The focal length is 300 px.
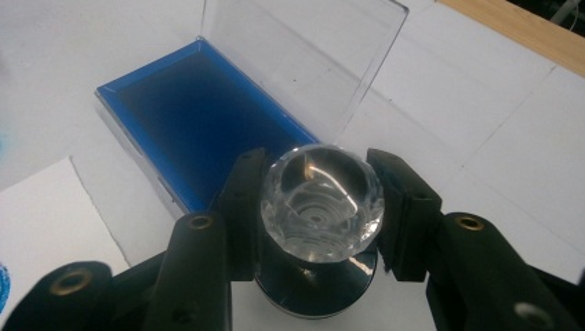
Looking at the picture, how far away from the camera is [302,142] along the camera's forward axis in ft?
0.596

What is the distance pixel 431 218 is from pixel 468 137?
0.541 feet

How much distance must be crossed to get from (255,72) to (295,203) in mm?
173

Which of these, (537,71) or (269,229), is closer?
(269,229)

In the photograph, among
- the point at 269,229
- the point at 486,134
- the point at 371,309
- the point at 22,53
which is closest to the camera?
the point at 269,229

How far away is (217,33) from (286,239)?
22.9 centimetres

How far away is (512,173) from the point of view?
0.195 meters

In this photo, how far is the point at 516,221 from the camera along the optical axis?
0.178 metres

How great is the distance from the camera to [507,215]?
0.179m

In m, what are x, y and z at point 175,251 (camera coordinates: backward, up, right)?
(-0.061, -0.018, -0.024)

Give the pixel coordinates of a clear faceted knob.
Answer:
[320,203]

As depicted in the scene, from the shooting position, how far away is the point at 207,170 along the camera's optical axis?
17.1 cm

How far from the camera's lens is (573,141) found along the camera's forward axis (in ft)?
0.690

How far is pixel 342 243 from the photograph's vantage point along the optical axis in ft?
0.263

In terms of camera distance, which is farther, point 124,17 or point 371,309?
point 124,17

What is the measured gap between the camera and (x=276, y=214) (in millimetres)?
84

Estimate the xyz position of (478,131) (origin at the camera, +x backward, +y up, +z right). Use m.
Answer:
(-0.212, 0.024, 0.132)

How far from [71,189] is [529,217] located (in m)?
0.275
